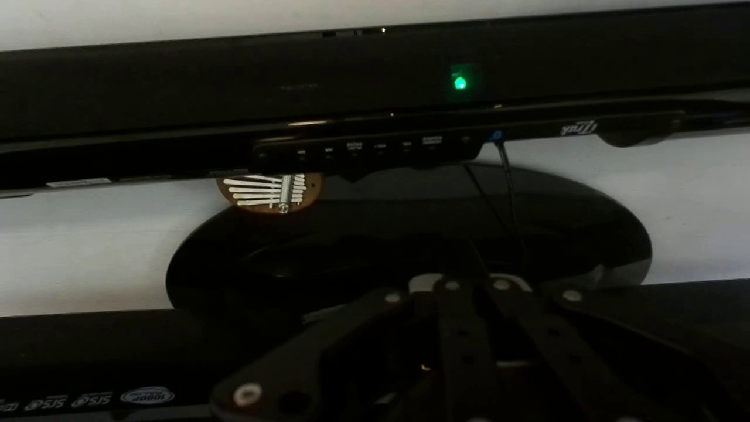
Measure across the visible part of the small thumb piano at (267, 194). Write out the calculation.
True span: about 6.4 cm
Edges: (224, 195), (320, 193)
Apparent span = sqrt((320 - 224)^2 + (195 - 193)^2) = 96 px
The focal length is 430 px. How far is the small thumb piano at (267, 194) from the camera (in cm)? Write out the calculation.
Depth = focal length * true span / apparent span = 430 * 6.4 / 96 = 28.7 cm
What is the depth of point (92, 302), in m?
0.357
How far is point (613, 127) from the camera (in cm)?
21.9
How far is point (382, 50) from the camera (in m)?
0.222
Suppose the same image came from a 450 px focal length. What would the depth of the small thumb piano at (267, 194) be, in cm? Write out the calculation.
Depth = focal length * true span / apparent span = 450 * 6.4 / 96 = 30.0 cm
